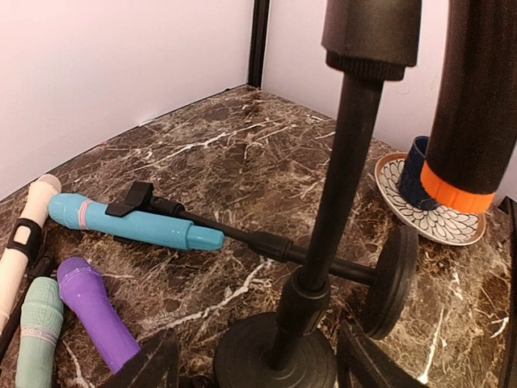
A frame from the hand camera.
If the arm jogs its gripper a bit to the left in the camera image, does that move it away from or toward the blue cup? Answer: Away from.
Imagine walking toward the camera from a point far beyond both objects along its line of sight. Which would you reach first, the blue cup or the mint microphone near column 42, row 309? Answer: The blue cup.
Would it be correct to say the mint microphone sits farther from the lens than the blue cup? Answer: No.
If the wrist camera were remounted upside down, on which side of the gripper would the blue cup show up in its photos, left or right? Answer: Left.
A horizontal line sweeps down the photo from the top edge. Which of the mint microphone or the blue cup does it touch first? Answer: The blue cup.
